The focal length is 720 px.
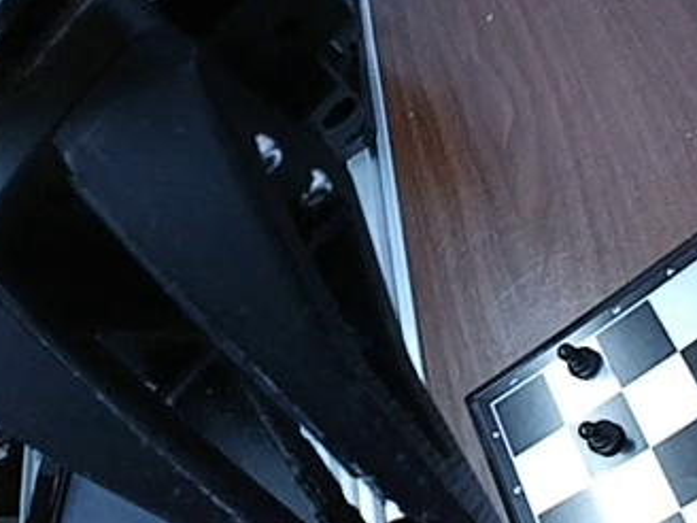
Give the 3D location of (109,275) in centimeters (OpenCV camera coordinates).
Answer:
(-3.9, 0.2, 11.5)

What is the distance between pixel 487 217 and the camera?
425 millimetres

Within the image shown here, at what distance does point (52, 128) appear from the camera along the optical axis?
0.086 m

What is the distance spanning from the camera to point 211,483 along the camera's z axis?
93 mm

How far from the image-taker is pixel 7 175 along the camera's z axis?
3.45 inches

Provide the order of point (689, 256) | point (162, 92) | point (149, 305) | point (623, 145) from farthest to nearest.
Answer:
point (623, 145) > point (689, 256) > point (149, 305) > point (162, 92)

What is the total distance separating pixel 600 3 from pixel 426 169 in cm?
16.0

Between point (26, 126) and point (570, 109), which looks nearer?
point (26, 126)

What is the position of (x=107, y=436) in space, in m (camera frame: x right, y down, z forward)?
(-0.033, 0.023, 0.091)

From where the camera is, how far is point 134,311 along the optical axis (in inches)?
4.49

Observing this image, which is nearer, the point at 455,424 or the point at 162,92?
the point at 162,92

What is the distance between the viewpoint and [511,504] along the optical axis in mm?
322

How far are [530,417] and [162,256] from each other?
0.926ft

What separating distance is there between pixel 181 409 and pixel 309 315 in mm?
53

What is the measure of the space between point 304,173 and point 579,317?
0.264 m

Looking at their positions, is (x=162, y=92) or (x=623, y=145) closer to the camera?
(x=162, y=92)

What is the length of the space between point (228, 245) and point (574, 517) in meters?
0.267

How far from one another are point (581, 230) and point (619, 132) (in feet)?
0.202

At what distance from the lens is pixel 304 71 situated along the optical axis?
13.0cm

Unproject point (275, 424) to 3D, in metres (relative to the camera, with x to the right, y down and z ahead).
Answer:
(-0.013, 0.028, 0.121)

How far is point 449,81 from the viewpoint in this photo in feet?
1.628

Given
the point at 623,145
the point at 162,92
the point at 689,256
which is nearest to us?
the point at 162,92

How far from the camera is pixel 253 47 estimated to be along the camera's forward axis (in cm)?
12.5
